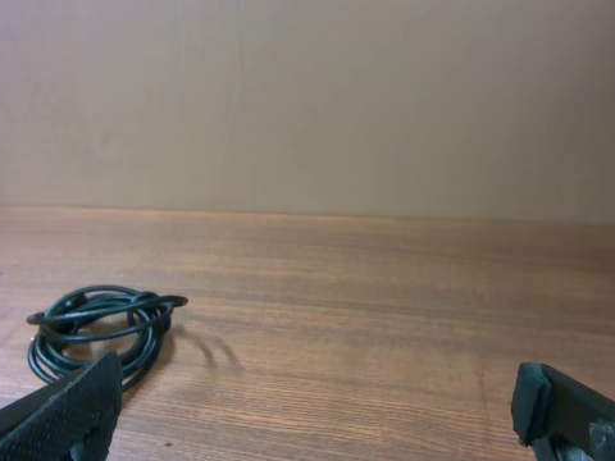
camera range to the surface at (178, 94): 60 centimetres.
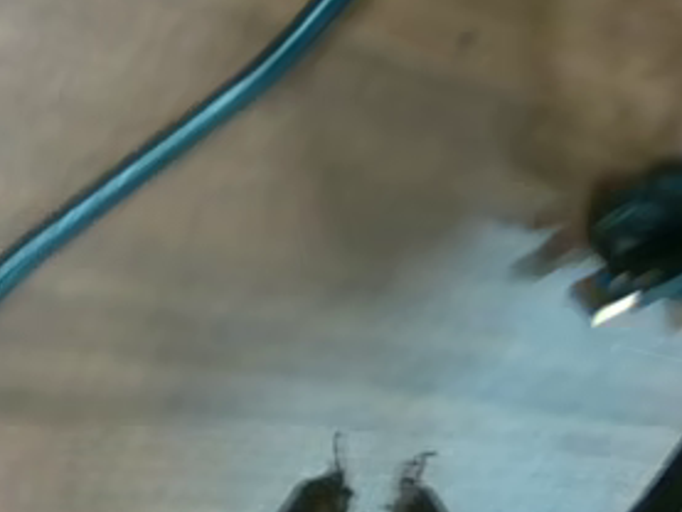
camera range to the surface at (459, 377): 21 centimetres.
